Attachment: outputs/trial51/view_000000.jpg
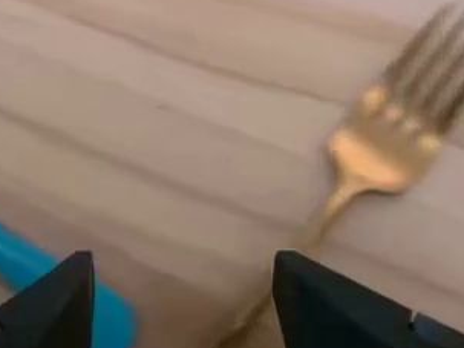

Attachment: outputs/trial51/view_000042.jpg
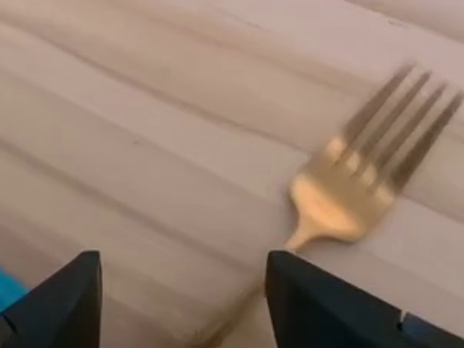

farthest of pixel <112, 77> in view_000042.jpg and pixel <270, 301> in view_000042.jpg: pixel <112, 77> in view_000042.jpg
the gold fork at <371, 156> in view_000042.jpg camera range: 151 mm
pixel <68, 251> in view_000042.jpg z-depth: 144 mm
